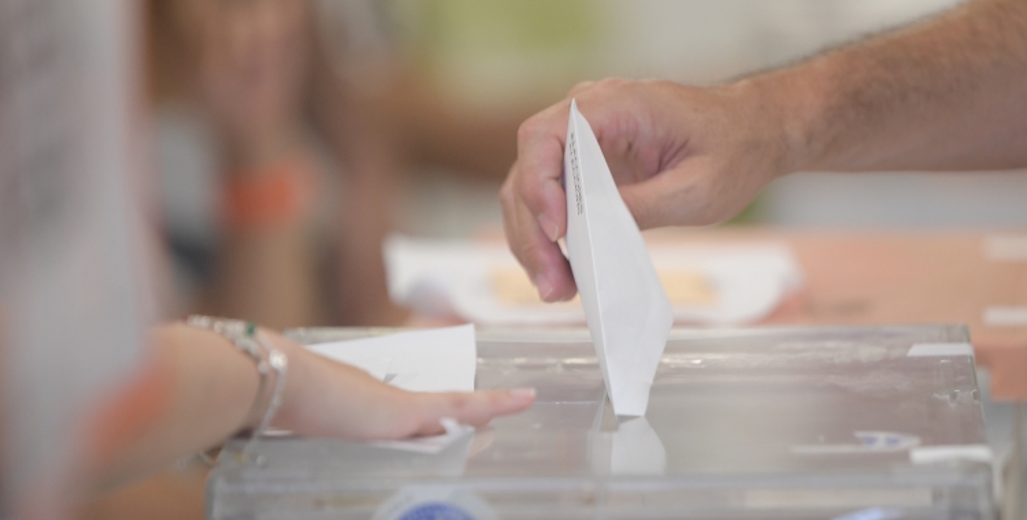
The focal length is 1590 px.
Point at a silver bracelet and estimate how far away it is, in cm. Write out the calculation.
Location: (264, 367)
Edge pixels: (234, 320), (270, 423)
Apparent size = √((270 − 234)² + (423 − 320)²) = 109 px
Actual size ≈ 5.5 cm
Distance = focal length × actual size ÷ apparent size = 1590 × 5.5 ÷ 109 = 80.2 cm
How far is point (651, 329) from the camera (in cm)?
84.6
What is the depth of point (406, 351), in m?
0.942
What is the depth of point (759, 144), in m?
1.041
